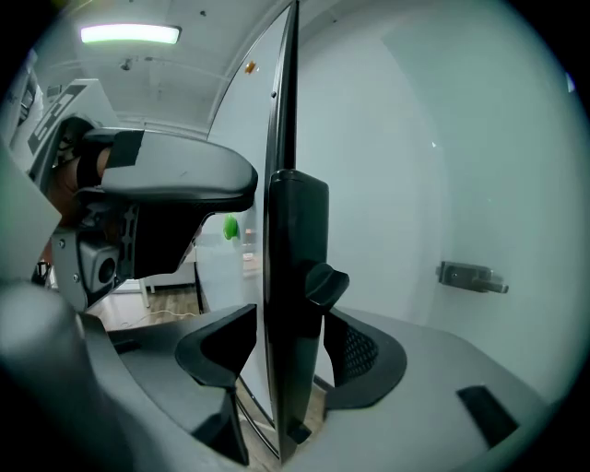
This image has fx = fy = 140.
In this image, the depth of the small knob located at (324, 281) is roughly 0.074m.
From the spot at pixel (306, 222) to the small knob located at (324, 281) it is 0.034m.
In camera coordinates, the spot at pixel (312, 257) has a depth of 0.074m.
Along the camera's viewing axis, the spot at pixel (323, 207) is 0.078m out.
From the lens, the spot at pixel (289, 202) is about 0.068m away.
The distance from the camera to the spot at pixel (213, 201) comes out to 0.057m.
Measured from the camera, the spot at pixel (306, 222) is 0.072m away.
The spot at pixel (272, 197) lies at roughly 0.069m from the camera.
